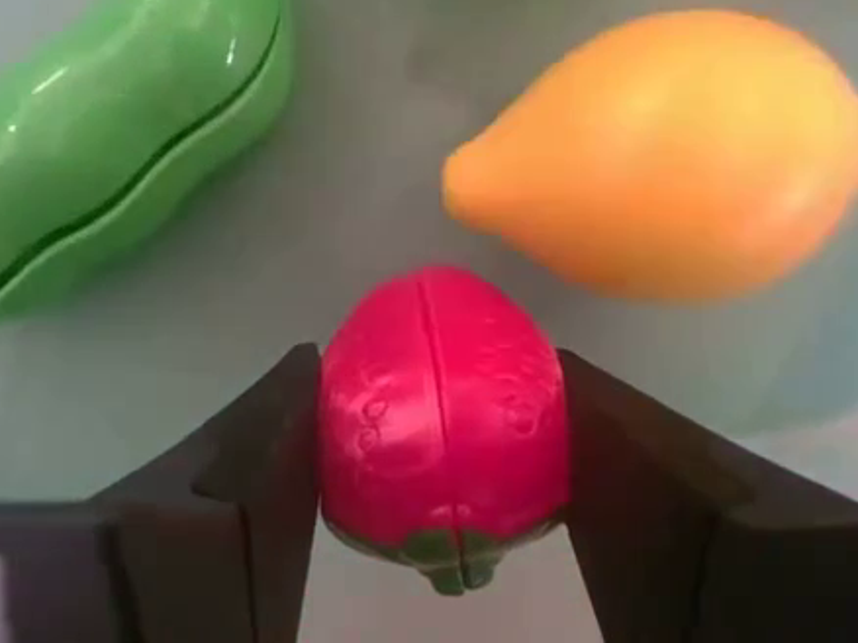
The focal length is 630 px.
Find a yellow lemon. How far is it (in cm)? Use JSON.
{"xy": [668, 153], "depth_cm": 8.2}
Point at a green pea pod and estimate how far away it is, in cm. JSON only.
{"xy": [75, 134], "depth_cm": 8.9}
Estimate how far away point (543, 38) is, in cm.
11.5
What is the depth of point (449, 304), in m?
0.092
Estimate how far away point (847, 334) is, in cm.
12.7
